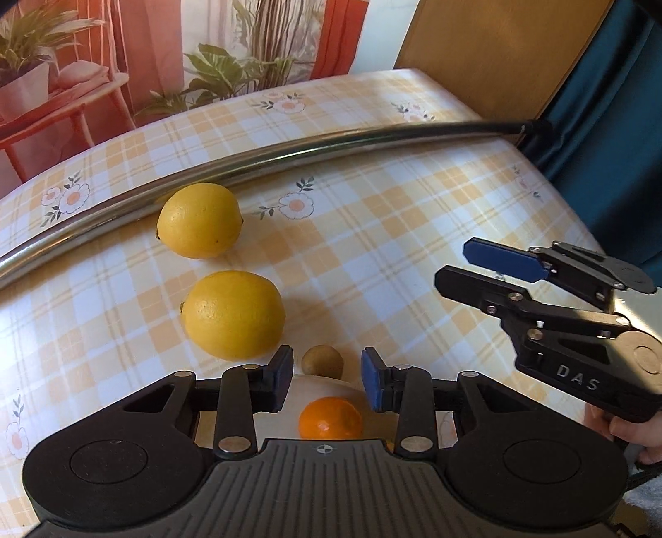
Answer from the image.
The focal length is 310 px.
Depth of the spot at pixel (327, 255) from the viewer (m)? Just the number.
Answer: 0.233
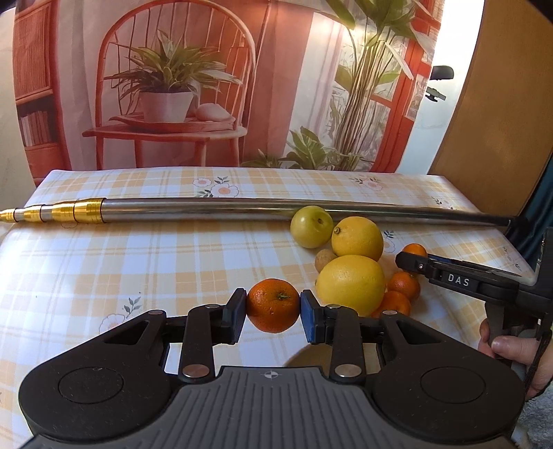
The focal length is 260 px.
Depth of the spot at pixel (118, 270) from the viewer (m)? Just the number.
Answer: 0.213
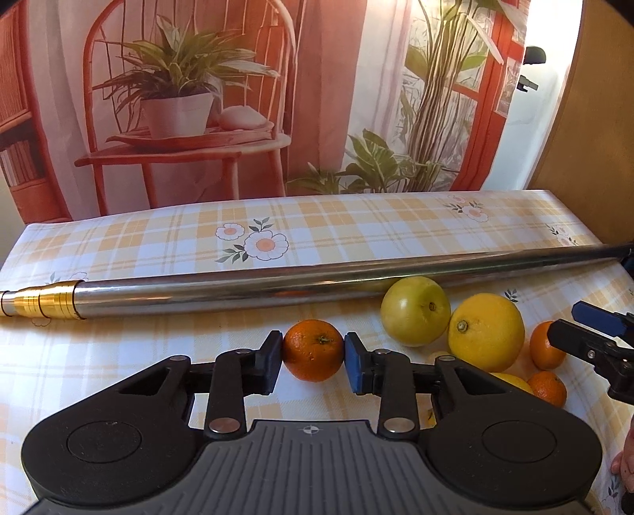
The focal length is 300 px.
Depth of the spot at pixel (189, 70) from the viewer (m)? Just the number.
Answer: 0.381
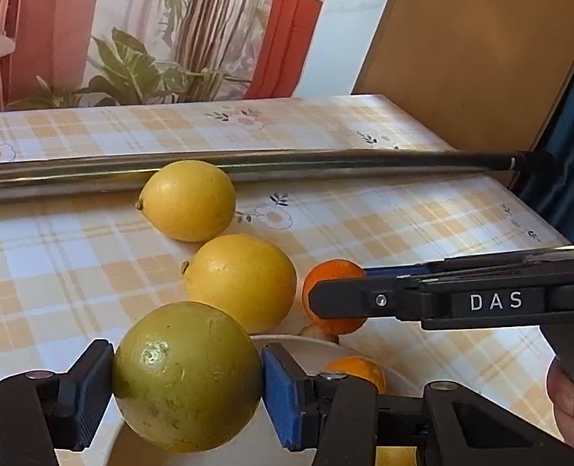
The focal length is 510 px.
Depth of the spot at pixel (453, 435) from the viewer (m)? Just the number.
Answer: 0.079
